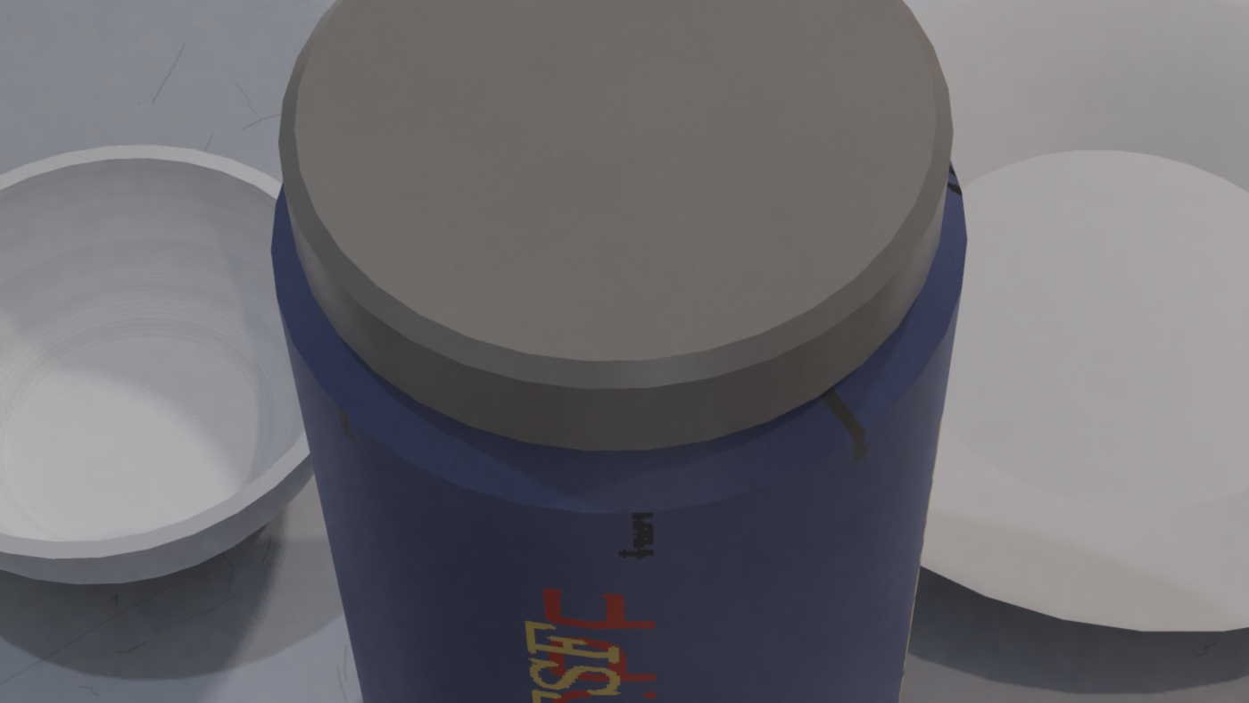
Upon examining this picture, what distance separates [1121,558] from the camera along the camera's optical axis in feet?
1.271

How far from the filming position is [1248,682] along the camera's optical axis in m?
0.387

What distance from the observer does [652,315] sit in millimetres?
249

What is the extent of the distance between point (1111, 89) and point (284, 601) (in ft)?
0.580

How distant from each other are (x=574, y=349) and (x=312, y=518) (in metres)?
0.171

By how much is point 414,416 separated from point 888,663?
9.1 cm

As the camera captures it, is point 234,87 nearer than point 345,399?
No

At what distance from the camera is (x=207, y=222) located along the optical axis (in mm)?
421

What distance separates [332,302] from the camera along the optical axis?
26.0 cm

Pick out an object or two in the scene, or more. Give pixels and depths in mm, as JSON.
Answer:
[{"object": "bowl", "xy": [140, 364], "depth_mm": 423}]

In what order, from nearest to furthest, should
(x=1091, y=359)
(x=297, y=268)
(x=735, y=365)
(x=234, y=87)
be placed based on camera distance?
(x=735, y=365) → (x=297, y=268) → (x=1091, y=359) → (x=234, y=87)

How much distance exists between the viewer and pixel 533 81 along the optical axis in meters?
0.268

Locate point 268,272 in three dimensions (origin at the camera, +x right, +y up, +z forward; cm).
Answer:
(-6.1, 1.3, 41.9)

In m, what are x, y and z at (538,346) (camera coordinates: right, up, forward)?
(-0.009, 0.000, 0.247)

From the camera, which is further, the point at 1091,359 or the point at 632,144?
the point at 1091,359

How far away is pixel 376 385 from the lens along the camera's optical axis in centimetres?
26.5

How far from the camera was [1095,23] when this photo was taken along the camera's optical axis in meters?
0.453
